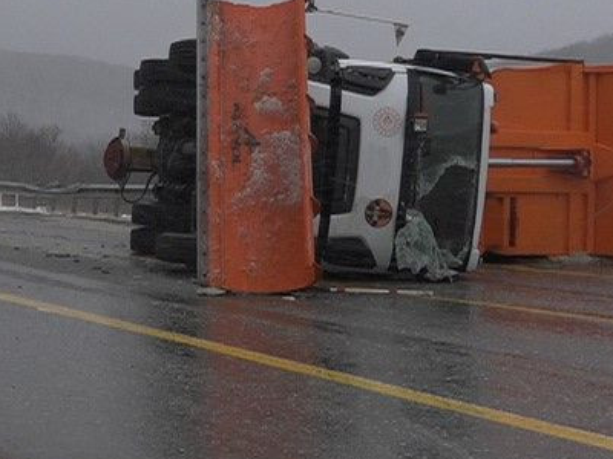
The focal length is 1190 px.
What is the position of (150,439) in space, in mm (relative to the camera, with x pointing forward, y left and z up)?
(5623, 741, -998)

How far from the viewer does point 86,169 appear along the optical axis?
63.0 m

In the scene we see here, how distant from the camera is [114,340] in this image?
8.46 metres

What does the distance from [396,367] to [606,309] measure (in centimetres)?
373

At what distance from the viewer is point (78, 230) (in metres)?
22.6

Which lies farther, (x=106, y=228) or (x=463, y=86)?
(x=106, y=228)

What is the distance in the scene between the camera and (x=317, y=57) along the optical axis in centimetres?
1237

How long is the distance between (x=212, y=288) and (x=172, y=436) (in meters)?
5.84

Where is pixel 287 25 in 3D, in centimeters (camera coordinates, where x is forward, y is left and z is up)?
(1146, 20, 197)

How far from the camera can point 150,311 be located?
10000mm

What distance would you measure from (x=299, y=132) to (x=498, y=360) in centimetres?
424

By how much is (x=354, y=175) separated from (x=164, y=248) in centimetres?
244

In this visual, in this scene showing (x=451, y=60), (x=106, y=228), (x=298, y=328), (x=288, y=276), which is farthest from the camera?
(x=106, y=228)

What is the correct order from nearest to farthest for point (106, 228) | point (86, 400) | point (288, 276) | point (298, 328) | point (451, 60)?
point (86, 400) < point (298, 328) < point (288, 276) < point (451, 60) < point (106, 228)

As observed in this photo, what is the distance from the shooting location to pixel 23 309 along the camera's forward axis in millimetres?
10050

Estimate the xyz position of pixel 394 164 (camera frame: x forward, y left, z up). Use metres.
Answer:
(12.42, -0.87, 0.67)

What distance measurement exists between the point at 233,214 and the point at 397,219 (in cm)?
205

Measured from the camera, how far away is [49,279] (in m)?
12.6

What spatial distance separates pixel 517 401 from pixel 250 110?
552 centimetres

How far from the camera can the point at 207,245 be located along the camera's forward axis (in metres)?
11.5

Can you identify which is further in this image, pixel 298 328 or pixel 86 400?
pixel 298 328

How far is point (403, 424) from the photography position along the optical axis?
5944 millimetres

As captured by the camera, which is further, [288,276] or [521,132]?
[521,132]
